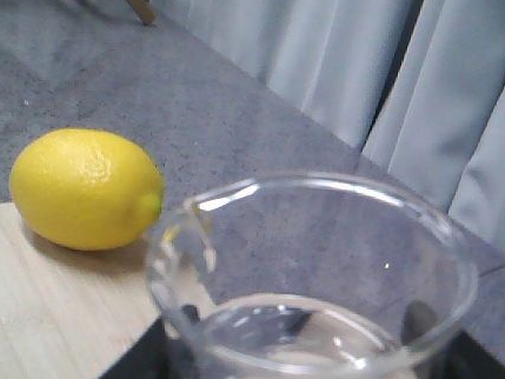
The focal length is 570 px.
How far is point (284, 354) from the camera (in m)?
0.112
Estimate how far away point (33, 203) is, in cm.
29.9
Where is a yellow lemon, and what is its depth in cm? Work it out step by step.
Position in the image: (85, 186)
Edges: (11, 190), (164, 190)
Size in the image = 164 - 11 = 153 px
True size ≈ 7.8 cm
Depth = focal length · true size / size in the image = 570 · 7.8 / 153 = 29.1 cm
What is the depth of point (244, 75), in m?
0.758
